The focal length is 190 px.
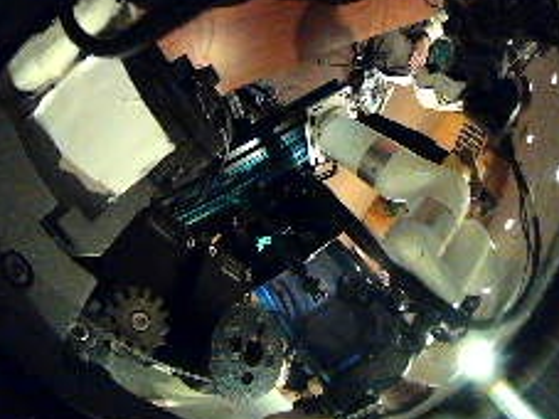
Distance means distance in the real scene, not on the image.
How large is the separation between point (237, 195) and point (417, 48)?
0.999 meters

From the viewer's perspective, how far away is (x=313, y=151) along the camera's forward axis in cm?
41.6

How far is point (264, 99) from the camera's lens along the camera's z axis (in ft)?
0.994

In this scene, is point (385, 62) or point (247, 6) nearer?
point (247, 6)

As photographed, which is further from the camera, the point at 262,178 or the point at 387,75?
the point at 387,75

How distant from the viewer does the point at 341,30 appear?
0.174m

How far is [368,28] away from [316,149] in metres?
0.270

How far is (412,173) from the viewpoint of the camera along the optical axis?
0.271m

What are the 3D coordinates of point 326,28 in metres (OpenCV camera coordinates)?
(0.073, -0.222, 0.161)

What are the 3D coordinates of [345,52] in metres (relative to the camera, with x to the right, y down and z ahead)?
(0.543, -1.053, 0.991)

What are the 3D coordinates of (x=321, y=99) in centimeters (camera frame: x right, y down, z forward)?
(8.9, -20.4, 32.0)

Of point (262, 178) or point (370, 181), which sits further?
point (262, 178)

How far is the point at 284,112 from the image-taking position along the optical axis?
0.324 meters

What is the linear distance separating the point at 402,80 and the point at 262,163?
920mm

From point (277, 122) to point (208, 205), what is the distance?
220mm

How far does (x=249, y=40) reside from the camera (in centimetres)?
13.4

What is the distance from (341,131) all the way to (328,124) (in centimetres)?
3.1

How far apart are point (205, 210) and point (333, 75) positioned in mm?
1304

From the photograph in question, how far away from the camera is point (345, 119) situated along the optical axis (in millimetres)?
346

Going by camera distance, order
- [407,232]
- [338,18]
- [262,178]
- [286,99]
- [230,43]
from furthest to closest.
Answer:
[286,99] → [262,178] → [407,232] → [338,18] → [230,43]

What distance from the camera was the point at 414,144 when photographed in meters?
1.279

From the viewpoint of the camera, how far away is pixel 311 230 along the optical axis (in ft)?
1.452

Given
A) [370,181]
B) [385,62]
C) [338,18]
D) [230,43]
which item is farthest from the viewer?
[385,62]
